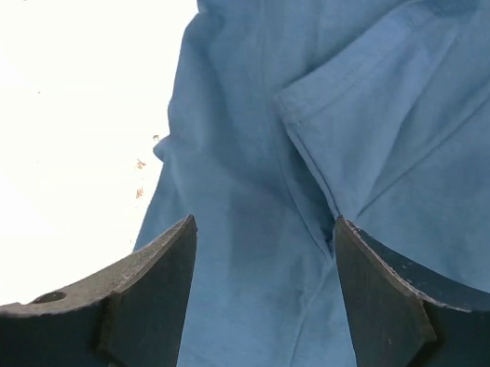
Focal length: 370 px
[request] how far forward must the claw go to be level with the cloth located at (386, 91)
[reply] 87 mm
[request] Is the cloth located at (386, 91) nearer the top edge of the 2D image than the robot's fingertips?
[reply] yes
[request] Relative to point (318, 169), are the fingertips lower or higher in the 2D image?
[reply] lower
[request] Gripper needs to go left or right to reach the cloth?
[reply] right
